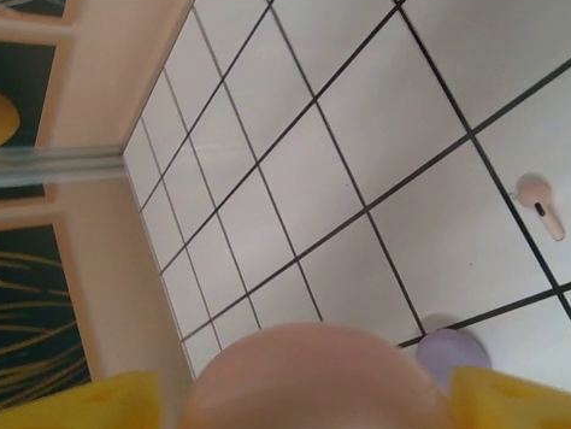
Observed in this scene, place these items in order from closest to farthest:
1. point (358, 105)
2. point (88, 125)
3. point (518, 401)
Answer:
1. point (518, 401)
2. point (358, 105)
3. point (88, 125)

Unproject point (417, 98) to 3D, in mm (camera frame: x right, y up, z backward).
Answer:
(86, 75, -308)

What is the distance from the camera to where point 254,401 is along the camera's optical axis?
83mm

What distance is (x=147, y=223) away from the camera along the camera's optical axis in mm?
698

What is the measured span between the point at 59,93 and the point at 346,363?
25.23 inches

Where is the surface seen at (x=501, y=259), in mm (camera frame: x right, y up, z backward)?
(127, -26, -276)

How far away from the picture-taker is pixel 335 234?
15.23 inches

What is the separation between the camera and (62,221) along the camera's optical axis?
0.715m

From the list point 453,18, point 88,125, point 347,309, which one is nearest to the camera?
point 453,18

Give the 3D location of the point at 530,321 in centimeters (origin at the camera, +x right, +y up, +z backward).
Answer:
(14.0, -6.1, -26.7)

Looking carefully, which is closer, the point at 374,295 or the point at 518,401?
the point at 518,401

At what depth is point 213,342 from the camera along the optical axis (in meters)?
0.581

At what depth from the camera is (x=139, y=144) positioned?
0.682 m

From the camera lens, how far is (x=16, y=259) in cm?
66.1

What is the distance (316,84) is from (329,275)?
0.156m

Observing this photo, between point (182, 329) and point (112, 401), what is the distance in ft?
1.967

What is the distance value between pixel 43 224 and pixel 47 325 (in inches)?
5.93

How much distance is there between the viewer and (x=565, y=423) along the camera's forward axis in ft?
0.224

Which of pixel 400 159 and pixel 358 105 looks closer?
pixel 400 159

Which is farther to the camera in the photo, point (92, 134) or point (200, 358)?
point (92, 134)

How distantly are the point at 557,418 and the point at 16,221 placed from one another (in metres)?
0.747

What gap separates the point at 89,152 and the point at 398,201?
1.916 ft

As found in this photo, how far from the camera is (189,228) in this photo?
0.590 meters
